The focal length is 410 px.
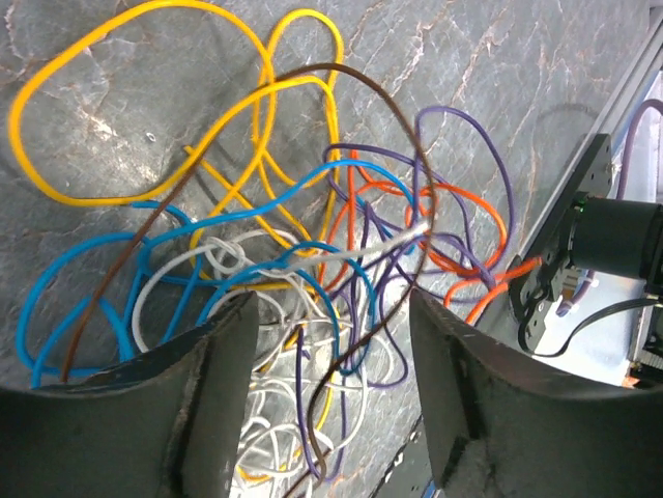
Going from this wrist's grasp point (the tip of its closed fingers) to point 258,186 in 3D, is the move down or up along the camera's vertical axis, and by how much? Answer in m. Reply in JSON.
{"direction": "up", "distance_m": 0.042}

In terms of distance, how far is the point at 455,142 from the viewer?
0.733 ft

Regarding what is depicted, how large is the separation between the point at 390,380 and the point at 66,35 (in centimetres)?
20.2

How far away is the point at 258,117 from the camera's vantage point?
13.9 cm

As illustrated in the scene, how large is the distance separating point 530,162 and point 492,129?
6.6cm

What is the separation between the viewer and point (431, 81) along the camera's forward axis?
0.654 feet

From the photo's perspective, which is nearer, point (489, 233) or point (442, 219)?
point (442, 219)

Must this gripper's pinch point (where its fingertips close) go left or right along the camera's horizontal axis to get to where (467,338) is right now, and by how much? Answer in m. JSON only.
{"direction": "right", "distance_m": 0.034}

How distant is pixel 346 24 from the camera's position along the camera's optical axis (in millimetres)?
157

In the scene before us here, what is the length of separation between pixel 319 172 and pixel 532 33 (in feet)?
0.670

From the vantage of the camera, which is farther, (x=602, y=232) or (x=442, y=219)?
(x=602, y=232)

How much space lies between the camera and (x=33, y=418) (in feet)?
0.145

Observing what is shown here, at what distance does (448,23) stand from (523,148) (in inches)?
4.71

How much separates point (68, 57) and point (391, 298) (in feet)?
0.534

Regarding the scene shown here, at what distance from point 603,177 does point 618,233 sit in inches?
4.09

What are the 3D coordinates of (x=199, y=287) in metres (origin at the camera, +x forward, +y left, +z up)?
(0.137, 0.047, -0.013)

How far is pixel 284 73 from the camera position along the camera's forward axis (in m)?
0.143

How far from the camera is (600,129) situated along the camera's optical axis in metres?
0.384

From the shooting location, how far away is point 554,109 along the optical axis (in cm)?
30.5

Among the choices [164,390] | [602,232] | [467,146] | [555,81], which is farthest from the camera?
[602,232]

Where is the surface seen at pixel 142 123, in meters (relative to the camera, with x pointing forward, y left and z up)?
(0.115, 0.056, 0.036)

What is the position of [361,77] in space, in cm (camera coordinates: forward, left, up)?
(16.0, -0.9, 6.8)

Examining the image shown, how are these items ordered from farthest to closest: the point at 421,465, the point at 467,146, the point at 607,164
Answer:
the point at 607,164
the point at 421,465
the point at 467,146

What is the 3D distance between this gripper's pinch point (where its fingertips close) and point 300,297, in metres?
0.016

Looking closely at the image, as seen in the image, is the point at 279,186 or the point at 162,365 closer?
the point at 162,365

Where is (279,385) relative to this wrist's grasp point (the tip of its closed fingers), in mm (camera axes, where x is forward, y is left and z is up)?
(19, 22, -37)

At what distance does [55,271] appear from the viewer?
0.108 metres
